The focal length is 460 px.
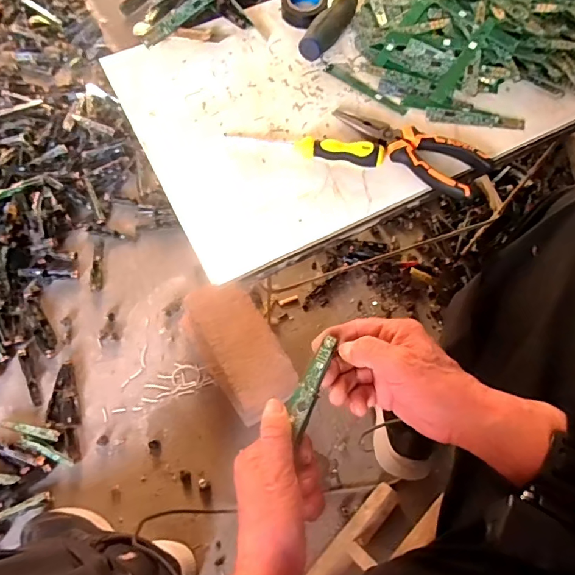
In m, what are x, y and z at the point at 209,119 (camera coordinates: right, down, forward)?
(-0.077, -0.166, 0.457)

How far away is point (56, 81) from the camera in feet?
3.22

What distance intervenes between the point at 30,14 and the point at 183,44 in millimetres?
768

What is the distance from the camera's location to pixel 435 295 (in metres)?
0.85

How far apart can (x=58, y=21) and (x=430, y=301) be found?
0.98 meters

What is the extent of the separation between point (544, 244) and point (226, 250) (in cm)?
27.5

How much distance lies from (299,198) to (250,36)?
8.09 inches

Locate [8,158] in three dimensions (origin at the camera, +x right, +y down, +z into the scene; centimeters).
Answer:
(-52.6, -24.4, 87.3)

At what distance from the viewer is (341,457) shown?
748mm

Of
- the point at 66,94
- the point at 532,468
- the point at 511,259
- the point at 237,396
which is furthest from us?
the point at 66,94

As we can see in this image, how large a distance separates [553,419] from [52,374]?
0.74 m

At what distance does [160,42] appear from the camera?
0.48 meters

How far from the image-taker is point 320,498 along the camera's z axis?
0.36 meters

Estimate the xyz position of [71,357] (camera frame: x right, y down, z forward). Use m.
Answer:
(-0.369, 0.119, 0.792)

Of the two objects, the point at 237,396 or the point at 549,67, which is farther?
the point at 237,396

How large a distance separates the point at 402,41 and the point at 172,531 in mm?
724

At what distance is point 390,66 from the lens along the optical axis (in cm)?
48.7

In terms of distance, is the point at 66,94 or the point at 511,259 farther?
the point at 66,94

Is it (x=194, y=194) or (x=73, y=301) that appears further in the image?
(x=73, y=301)

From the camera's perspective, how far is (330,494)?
72.9 cm

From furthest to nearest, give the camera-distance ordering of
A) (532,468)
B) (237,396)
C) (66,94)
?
(66,94) > (237,396) > (532,468)

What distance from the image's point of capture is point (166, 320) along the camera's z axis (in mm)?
828

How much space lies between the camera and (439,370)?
33.4cm
